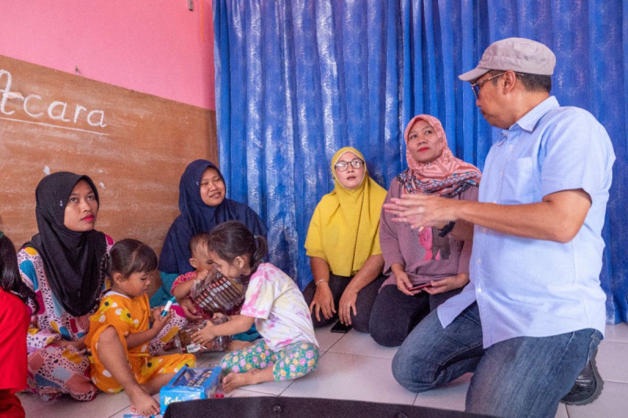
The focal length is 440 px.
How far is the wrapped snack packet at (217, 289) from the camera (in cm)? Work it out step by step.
Edges: (196, 282), (240, 306)
True span ≈ 24.5 cm
Span in the image = √((240 − 196)² + (306 − 282)²) = 50 px
Depth = focal length × true span / span in the image = 440 × 24.5 / 50 = 215.6 cm
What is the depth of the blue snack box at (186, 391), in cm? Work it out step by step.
Edges: (159, 395), (221, 374)
True span ≈ 21.9 cm
Span in the image = √((221 − 159)² + (395 − 374)²) = 65 px
Depth = focal length × true span / span in the image = 440 × 21.9 / 65 = 148.2 cm
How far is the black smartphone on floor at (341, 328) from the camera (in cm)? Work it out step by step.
Edges: (331, 327), (351, 327)
True span ≈ 10.9 cm
Span in the image = 351 − 331 = 20 px
Depth = focal length × true span / span in the image = 440 × 10.9 / 20 = 239.8 cm
